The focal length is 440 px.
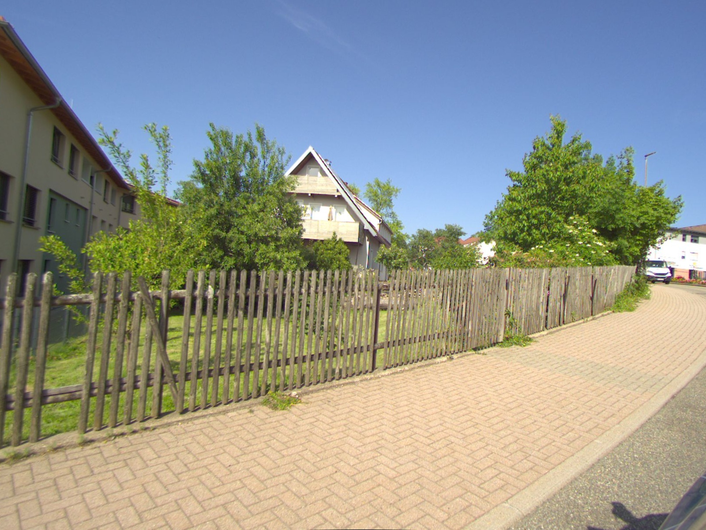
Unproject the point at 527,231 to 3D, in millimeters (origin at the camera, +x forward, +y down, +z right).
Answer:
(15308, -1149, 6149)

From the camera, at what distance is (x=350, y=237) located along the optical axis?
31.8 m

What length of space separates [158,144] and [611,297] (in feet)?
38.4

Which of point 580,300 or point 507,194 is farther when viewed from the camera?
point 507,194

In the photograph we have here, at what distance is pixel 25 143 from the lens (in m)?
16.9

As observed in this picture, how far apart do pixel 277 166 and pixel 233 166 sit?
73.4 inches

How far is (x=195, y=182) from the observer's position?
60.6ft

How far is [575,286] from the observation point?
31.6ft

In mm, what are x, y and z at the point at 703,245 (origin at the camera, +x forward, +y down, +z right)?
(74161, -3269, 60545)

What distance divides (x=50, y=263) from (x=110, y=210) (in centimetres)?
1632

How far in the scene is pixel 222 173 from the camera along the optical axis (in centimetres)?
1697

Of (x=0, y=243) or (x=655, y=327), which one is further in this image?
(x=0, y=243)

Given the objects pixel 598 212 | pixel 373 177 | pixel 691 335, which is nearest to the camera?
pixel 691 335

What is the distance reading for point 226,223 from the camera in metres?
17.8

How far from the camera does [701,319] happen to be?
1073 cm

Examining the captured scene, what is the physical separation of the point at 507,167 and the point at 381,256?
16.0 meters

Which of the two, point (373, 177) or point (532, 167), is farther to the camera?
point (373, 177)

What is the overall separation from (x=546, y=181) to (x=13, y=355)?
1802 centimetres

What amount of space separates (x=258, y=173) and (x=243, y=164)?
1.24m

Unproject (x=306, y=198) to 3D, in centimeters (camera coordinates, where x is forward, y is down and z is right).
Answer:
(3533, -515, -367)

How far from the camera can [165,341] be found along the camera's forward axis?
33.3 ft

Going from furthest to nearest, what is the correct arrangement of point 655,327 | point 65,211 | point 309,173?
1. point 309,173
2. point 65,211
3. point 655,327

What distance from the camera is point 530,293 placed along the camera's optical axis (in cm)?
789
